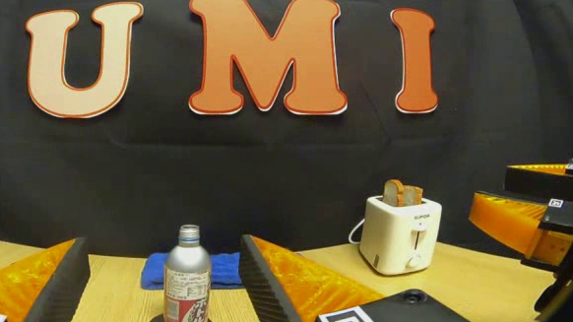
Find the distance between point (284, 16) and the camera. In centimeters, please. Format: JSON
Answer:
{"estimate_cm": 65.8}
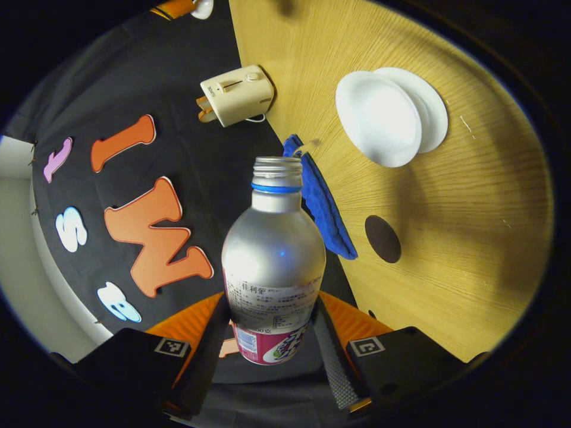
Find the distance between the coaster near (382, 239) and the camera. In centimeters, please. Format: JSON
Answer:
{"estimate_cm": 28.9}
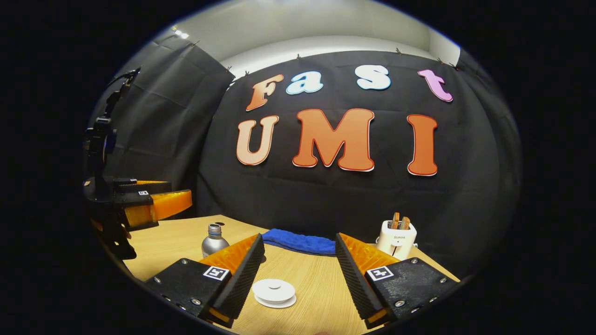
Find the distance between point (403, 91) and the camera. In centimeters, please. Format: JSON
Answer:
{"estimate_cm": 50.0}
